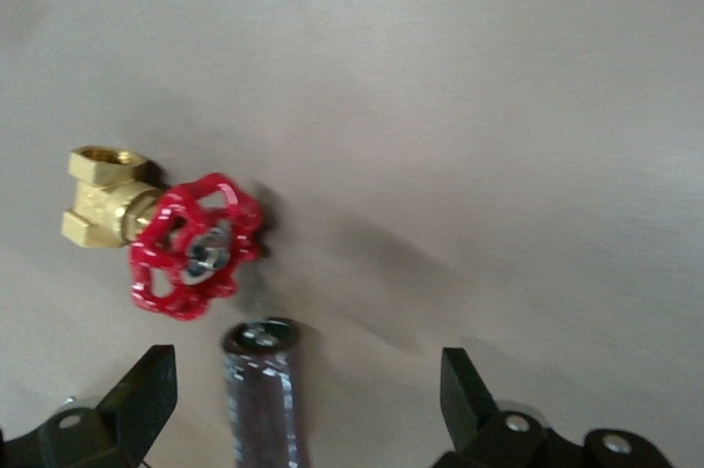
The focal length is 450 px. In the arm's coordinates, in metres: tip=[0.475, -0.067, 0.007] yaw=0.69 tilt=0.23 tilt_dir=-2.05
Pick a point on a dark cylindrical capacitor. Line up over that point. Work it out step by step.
Dark cylindrical capacitor: at (266, 394)
Where the gripper would land: (319, 350)
Error right in the image ≈ -0.014 m
Error up in the image ≈ -0.006 m
Image right, in the arm's axes = (cos(yaw), sin(yaw)) = (cos(0.69), sin(0.69)) = (0.771, 0.637)
Image up, in the arm's axes = (-sin(yaw), cos(yaw)) = (-0.637, 0.771)
Move = error right × image right + error up × image up = -0.014 × (0.771, 0.637) + (-0.006) × (-0.637, 0.771) = (-0.007, -0.014) m
Target = tip + move = (0.475, -0.067) + (-0.007, -0.014) = (0.468, -0.081) m
Distance to move = √((-0.007)² + (-0.014)²) = 0.016 m
Lined up to begin with (within 0.02 m)? 0.016 < 0.02, so yes
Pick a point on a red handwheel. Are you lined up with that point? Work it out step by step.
Red handwheel: at (194, 246)
Where the gripper would land: (319, 350)
Error right in the image ≈ -0.028 m
Error up in the image ≈ 0.053 m
Image right, in the arm's axes = (cos(yaw), sin(yaw)) = (cos(0.69), sin(0.69)) = (0.771, 0.637)
Image up, in the arm's axes = (-sin(yaw), cos(yaw)) = (-0.637, 0.771)
Move = error right × image right + error up × image up = -0.028 × (0.771, 0.637) + 0.053 × (-0.637, 0.771) = (-0.055, 0.023) m
Target = tip + move = (0.475, -0.067) + (-0.055, 0.023) = (0.420, -0.044) m
Distance to move = √((-0.055)² + 0.023²) = 0.060 m
Lined up (within 0.02 m)? 0.060 ≥ 0.02, so no
